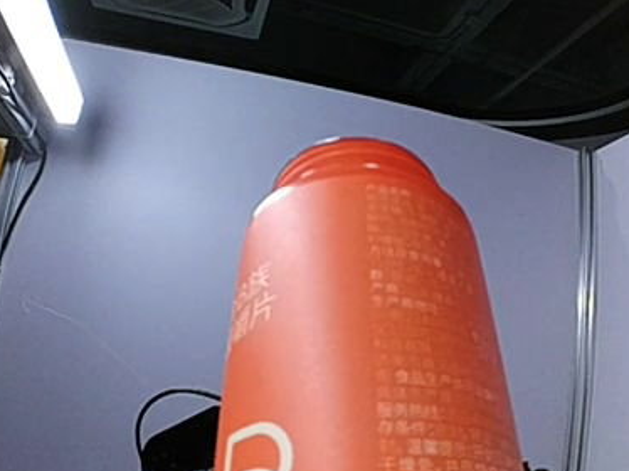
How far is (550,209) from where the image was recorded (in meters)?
1.02

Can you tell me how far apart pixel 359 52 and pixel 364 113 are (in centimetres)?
284.2

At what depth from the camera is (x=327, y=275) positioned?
92 mm

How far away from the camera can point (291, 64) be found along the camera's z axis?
3679mm

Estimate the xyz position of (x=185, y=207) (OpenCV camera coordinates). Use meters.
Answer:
(-0.199, -0.041, 0.869)

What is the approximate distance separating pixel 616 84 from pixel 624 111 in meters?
0.33

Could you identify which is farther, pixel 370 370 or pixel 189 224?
pixel 189 224

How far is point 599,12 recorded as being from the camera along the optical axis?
2585mm

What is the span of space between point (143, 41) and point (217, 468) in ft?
11.86

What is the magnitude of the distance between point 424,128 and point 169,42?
2.80m

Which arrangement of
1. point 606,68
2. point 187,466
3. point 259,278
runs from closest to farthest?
point 259,278 < point 187,466 < point 606,68

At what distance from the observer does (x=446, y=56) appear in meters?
3.53

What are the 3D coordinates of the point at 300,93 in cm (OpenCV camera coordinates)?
(-2.6, -23.9, 94.4)

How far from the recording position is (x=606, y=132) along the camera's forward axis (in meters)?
3.37

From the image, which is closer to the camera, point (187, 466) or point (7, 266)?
point (187, 466)

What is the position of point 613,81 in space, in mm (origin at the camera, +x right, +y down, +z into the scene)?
(2027, -1033, 3414)

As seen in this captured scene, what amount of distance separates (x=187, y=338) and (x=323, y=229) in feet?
2.55

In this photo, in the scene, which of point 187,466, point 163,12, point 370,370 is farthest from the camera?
point 163,12

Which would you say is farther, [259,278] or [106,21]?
[106,21]

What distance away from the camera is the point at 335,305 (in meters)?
0.09

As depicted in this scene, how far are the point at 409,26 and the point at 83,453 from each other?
3.18 metres

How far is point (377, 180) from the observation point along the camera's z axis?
10.7 centimetres

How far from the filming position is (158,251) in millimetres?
849
